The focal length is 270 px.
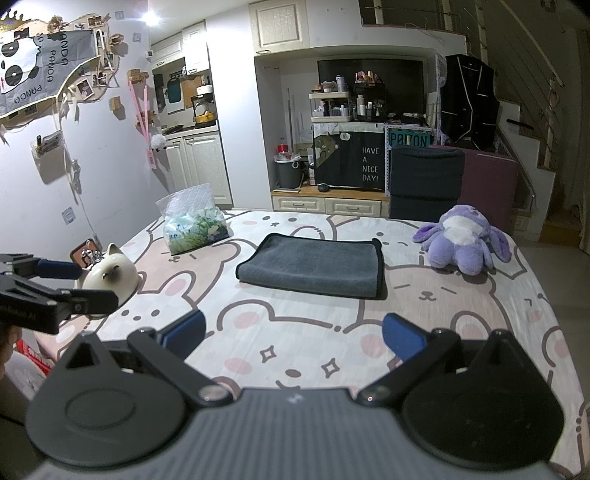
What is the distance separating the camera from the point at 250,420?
0.05 m

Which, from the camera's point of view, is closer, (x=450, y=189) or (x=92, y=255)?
(x=92, y=255)

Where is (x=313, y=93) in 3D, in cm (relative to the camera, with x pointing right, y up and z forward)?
(15.1, 129.4, 199.2)

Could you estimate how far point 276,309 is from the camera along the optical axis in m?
0.51

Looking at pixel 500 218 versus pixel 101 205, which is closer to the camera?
pixel 101 205

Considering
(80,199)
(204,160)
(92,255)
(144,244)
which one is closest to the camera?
(92,255)

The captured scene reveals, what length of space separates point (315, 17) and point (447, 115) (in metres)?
1.23

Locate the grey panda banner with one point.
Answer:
(44, 63)

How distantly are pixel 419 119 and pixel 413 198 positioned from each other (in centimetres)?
122.3

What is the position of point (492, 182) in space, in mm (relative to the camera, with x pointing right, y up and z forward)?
(1412, 491, 1557)

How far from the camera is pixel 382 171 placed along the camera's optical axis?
84.44 inches

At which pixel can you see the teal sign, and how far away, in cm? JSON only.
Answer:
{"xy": [409, 139], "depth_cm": 188.3}

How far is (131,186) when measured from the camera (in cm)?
110.5

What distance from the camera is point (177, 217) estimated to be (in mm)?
694

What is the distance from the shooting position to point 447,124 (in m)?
1.64

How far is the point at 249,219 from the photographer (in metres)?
0.85

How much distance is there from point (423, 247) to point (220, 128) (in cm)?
224.1

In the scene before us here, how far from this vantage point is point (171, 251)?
697 millimetres

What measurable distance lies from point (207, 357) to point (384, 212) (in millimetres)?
2085
